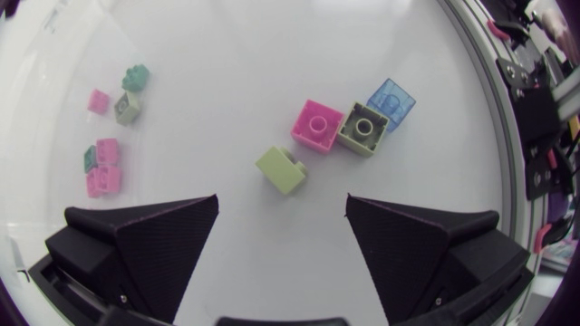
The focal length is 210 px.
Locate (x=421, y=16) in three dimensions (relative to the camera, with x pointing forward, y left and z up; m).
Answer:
(0.185, -0.188, 0.176)

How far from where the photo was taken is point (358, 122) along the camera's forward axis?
0.146 meters

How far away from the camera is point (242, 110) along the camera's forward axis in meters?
0.189

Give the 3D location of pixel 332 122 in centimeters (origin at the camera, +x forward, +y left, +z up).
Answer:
(15.4, -3.9, 1.9)

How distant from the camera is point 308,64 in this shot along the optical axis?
7.47 inches

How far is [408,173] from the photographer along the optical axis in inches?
5.85

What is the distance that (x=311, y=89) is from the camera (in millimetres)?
182

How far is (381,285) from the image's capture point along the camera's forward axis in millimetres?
62

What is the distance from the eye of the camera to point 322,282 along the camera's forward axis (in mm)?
139

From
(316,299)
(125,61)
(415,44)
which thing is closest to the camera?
(316,299)

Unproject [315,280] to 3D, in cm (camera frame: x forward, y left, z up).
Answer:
(14.1, -2.8, -10.8)

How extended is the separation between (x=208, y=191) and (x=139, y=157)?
10.9 centimetres

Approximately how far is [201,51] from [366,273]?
29.2cm

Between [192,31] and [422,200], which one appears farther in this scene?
[192,31]

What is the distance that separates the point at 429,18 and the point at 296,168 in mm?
272

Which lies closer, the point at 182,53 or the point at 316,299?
the point at 316,299

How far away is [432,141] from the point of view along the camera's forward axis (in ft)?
0.493

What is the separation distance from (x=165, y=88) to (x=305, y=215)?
0.216 metres

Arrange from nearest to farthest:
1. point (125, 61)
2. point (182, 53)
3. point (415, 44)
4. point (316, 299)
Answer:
point (316, 299), point (415, 44), point (182, 53), point (125, 61)

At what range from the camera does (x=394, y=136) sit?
0.520 feet

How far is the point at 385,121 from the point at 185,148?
18.4 centimetres

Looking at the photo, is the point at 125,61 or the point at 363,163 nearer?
the point at 363,163

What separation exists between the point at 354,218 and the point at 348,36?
188mm
